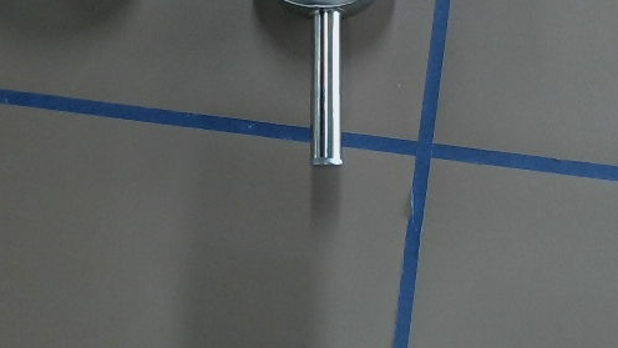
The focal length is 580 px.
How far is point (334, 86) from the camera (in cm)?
34.1
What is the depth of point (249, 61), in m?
0.394
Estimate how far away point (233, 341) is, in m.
0.378
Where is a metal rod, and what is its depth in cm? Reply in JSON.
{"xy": [327, 151], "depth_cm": 33.1}
